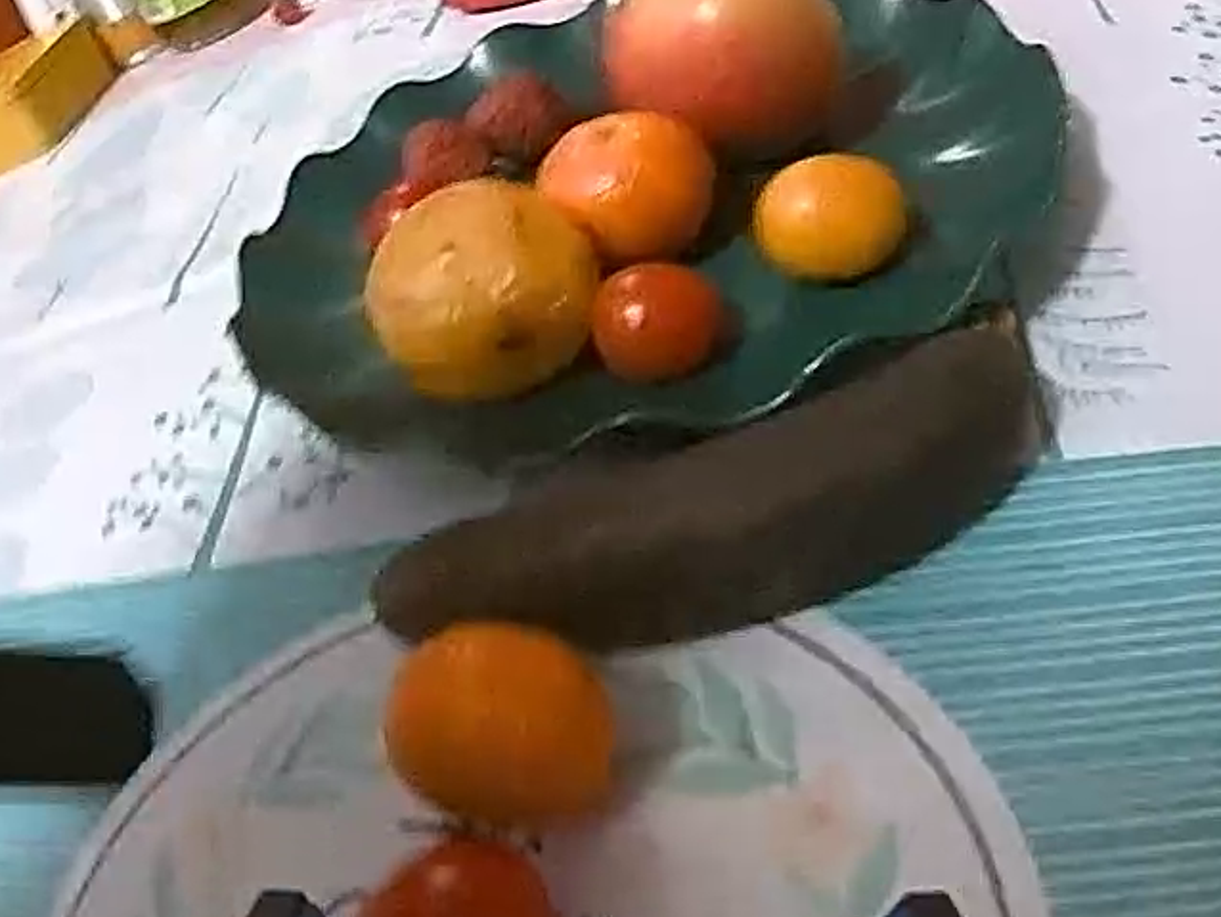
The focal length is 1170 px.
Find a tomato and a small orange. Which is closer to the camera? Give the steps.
Tomato: pixel (655, 324), depth ≈ 25.9 cm
Small orange: pixel (496, 713), depth ≈ 19.0 cm
Compare the depths: 19.0 < 25.9
Answer: small orange
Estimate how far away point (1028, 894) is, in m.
0.18
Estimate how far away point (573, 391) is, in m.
0.28
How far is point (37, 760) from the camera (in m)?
0.13
